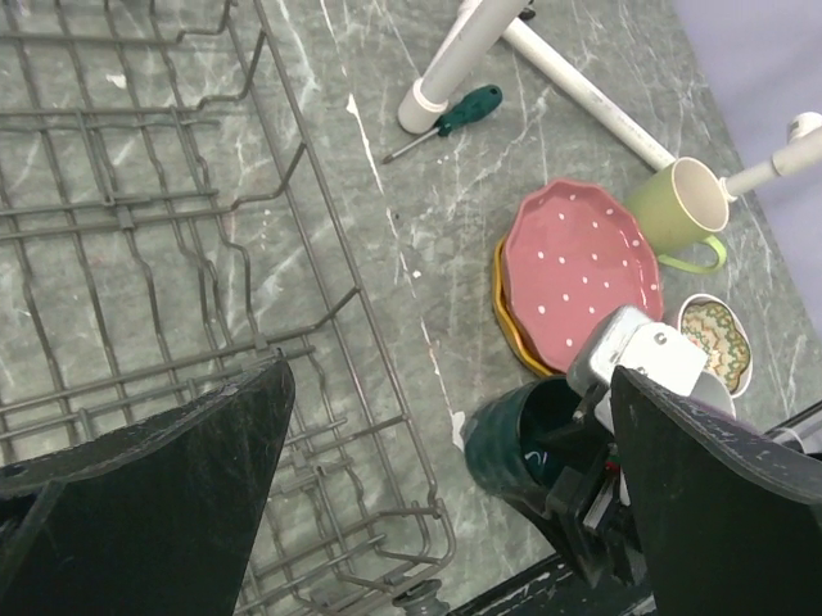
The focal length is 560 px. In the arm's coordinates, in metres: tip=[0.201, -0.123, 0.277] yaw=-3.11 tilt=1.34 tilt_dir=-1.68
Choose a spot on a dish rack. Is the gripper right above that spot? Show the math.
Dish rack: pixel (143, 266)
Going straight down, the gripper lands at: (258, 477)
Offset right in the picture ~ -0.095 m
Offset up in the picture ~ 0.127 m
Picture right, in the arm's axes = (cos(yaw), sin(yaw)) = (cos(-3.11), sin(-3.11)) = (-1.000, -0.032)
Picture up, in the arm's axes = (-sin(yaw), cos(yaw)) = (0.032, -1.000)
Move = offset right * picture right + offset up * picture up = -0.095 * (-1.000, -0.032) + 0.127 * (0.032, -1.000) = (0.099, -0.124) m
Target = tip + move = (0.201, -0.123) + (0.099, -0.124) = (0.300, -0.247) m
Length of the move = sqrt(0.099**2 + (-0.124)**2) = 0.159 m
Lined up (within 0.02 m)? 0.159 >= 0.02, so no
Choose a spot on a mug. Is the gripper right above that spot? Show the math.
Mug: pixel (676, 204)
Going straight down, the gripper lands at: (258, 477)
Offset right in the picture ~ 0.318 m
Offset up in the picture ~ 0.263 m
Picture right, in the arm's axes = (cos(yaw), sin(yaw)) = (cos(-3.11), sin(-3.11)) = (-1.000, -0.032)
Picture up, in the arm's axes = (-sin(yaw), cos(yaw)) = (0.032, -1.000)
Move = offset right * picture right + offset up * picture up = 0.318 * (-1.000, -0.032) + 0.263 * (0.032, -1.000) = (-0.310, -0.273) m
Target = tip + move = (0.201, -0.123) + (-0.310, -0.273) = (-0.109, -0.396) m
Length of the move = sqrt((-0.310)**2 + (-0.273)**2) = 0.413 m
Lined up (within 0.02 m)? 0.413 >= 0.02, so no
